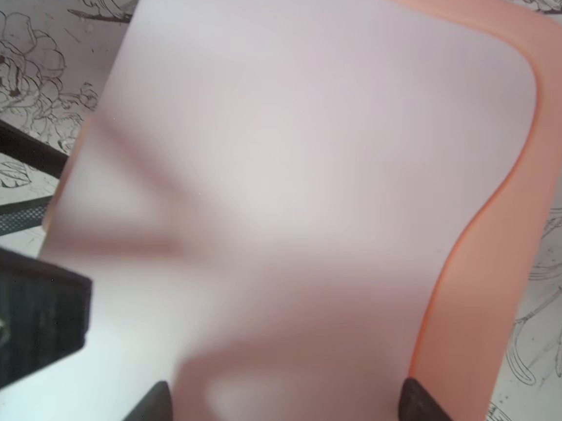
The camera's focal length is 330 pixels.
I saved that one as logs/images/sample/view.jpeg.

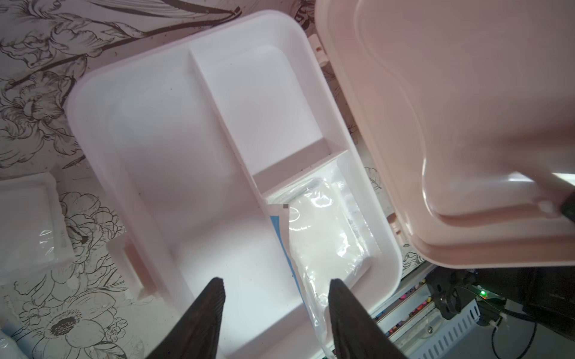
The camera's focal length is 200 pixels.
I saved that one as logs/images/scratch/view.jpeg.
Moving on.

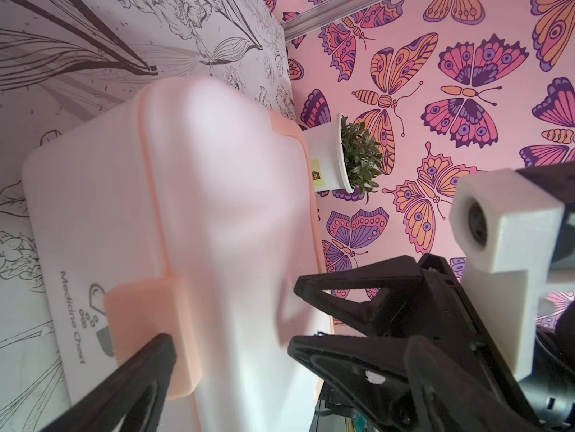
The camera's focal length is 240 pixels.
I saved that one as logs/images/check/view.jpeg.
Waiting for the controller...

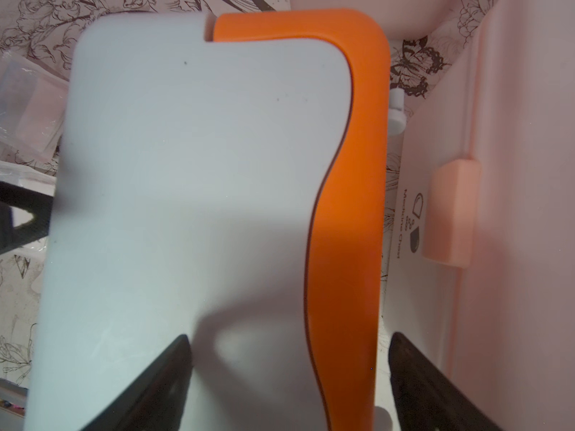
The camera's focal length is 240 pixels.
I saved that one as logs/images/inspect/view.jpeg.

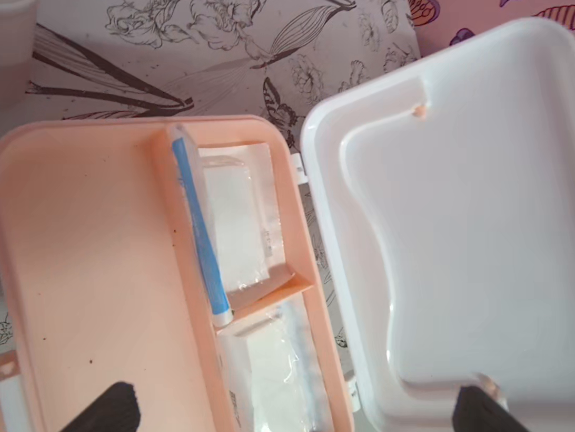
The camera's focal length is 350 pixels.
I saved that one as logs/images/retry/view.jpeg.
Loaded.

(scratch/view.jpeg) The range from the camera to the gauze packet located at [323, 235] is 16.8 cm.
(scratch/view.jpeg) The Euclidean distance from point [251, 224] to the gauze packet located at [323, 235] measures 6.1 cm.
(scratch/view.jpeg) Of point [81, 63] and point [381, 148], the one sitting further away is point [81, 63].
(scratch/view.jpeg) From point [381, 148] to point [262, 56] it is 11.5 cm.
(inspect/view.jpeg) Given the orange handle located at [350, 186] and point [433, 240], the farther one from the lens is point [433, 240].
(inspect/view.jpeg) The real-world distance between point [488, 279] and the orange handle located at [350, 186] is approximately 6.7 cm.
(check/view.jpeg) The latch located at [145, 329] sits 9.8 cm from the camera.
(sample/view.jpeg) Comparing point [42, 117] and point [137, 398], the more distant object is point [42, 117].
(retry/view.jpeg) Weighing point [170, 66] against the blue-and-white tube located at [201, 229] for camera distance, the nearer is the blue-and-white tube located at [201, 229].
